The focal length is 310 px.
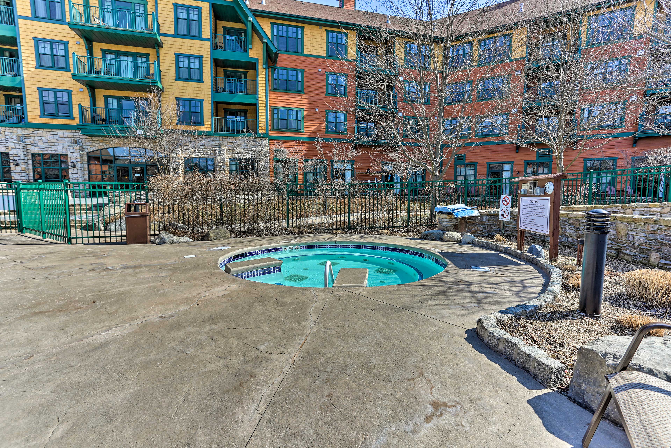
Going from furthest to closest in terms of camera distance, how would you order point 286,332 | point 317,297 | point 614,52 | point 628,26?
point 614,52, point 628,26, point 317,297, point 286,332

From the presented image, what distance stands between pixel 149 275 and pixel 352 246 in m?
5.63

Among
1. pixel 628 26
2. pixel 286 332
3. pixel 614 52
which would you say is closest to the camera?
pixel 286 332

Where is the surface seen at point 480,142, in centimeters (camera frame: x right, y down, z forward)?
(945, -527, 1992)

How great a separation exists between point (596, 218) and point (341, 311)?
11.1ft

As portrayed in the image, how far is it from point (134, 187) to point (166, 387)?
12579 mm

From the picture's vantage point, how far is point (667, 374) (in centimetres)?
202

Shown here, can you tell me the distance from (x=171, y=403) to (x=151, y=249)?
7178mm

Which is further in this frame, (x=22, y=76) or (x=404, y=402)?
(x=22, y=76)

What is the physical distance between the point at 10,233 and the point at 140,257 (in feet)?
28.8

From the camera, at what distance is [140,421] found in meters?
2.18

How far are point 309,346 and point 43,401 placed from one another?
7.11ft

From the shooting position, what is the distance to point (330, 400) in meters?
2.39

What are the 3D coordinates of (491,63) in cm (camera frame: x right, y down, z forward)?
(640, -659, 1260)

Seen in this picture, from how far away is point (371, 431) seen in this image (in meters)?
2.10

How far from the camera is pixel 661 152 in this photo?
18.2 meters

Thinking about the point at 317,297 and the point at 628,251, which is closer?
the point at 317,297

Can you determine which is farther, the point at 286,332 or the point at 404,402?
the point at 286,332

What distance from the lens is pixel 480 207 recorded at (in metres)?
11.9

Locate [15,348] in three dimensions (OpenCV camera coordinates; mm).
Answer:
(-3316, 1285, 3176)

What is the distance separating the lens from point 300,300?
4.52m

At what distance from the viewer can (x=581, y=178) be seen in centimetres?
1116

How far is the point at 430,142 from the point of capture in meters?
14.6
